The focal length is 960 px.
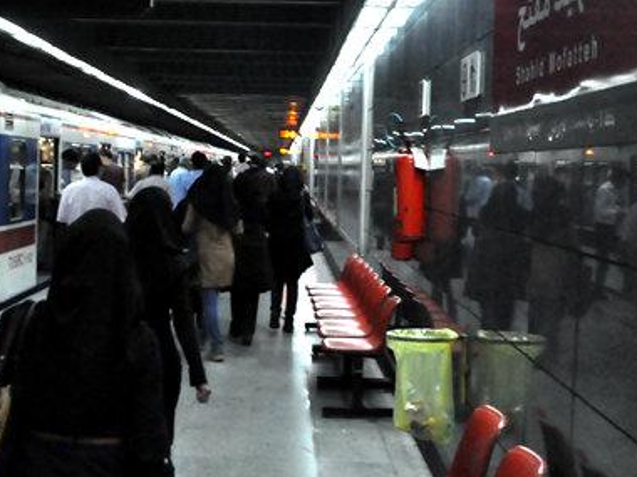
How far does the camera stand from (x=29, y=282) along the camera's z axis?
37.4 ft

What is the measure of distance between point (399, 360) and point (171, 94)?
69.3 feet

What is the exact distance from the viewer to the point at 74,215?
22.6ft

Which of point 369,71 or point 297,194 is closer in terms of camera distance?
point 297,194

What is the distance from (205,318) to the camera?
330 inches

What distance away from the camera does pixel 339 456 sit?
572cm

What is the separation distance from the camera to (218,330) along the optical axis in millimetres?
8313

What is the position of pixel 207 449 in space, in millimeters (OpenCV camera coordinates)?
(-655, 1226, 5673)

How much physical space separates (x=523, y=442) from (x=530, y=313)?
61cm

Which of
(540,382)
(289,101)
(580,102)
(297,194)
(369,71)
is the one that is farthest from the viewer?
(289,101)

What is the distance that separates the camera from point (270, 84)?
2276 centimetres

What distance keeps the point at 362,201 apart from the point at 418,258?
4621 millimetres

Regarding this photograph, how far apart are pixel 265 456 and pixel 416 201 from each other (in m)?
2.25

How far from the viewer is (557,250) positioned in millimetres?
3672

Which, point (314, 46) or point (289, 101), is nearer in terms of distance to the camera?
point (314, 46)

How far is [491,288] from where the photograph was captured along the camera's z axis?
190 inches

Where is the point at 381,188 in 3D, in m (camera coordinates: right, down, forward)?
(0.64, -0.53, 10.04)

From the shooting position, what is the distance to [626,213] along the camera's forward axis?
293 centimetres

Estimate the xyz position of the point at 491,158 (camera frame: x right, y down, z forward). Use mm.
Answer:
(861, -406, 4871)

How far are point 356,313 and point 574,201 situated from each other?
4.81 metres

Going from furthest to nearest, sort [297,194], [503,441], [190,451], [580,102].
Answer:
[297,194], [190,451], [503,441], [580,102]

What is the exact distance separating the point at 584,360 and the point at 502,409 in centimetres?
138
